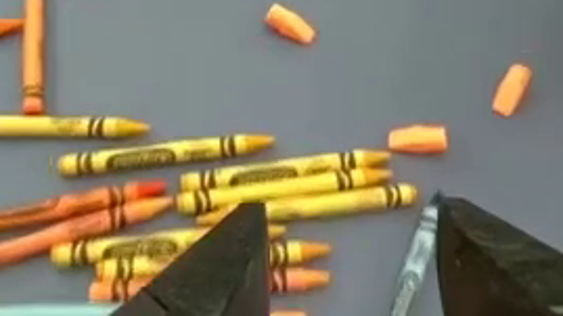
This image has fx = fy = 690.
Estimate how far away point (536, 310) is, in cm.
7.0
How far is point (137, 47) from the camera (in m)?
0.33
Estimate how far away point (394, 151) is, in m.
0.30
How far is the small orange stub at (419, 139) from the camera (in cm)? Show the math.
Actual size ≈ 2.5 cm
Edge pixels: (388, 139), (446, 139)
Apparent size = 446 - 388 = 58 px
Distance = focal length × actual size / apparent size = 690 × 2.5 / 58 = 29.7 cm
